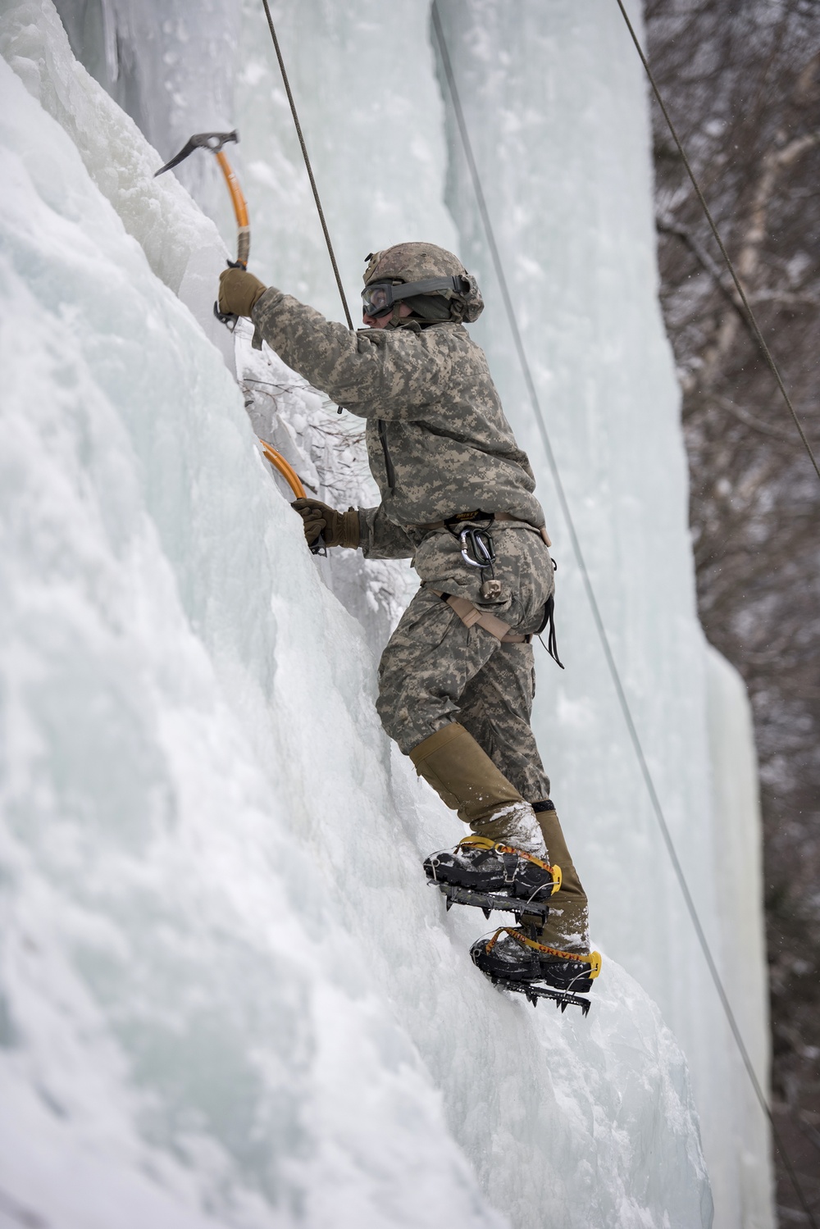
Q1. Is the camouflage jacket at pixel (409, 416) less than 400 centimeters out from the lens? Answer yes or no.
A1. Yes

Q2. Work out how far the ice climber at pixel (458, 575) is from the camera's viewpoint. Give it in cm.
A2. The ice climber at pixel (458, 575) is at a depth of 308.0 centimeters.

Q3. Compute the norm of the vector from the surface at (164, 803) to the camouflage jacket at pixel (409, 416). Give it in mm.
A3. The direct distance between the surface at (164, 803) and the camouflage jacket at pixel (409, 416) works out to 1274 millimeters.

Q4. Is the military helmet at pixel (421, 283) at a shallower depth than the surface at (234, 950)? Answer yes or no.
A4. No

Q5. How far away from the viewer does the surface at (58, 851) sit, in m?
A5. From the viewpoint of this photo, the surface at (58, 851) is 2.005 meters away.

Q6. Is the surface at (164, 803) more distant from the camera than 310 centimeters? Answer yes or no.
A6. No

